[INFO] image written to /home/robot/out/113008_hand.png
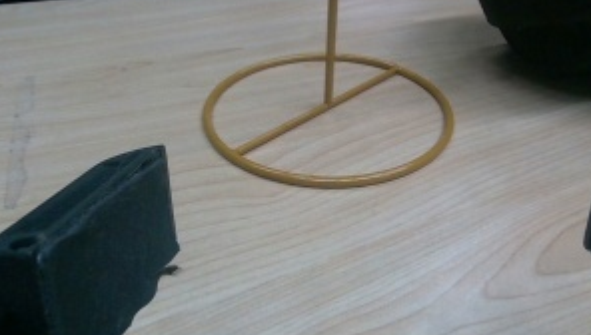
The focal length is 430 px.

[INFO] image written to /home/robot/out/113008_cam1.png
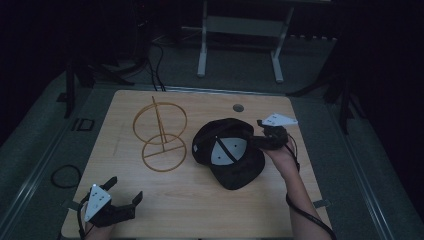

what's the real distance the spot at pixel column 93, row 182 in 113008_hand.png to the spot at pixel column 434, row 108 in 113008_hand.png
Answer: ~24.6 centimetres
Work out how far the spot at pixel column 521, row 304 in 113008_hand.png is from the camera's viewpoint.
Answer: Looks like 16.3 centimetres.
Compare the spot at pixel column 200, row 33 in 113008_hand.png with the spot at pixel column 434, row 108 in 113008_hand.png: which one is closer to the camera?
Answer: The spot at pixel column 434, row 108 in 113008_hand.png is nearer the lens.
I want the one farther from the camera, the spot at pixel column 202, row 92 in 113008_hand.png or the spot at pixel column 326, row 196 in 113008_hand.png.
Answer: The more distant is the spot at pixel column 202, row 92 in 113008_hand.png.
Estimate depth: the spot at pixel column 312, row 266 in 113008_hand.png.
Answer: Close to 18.4 centimetres.
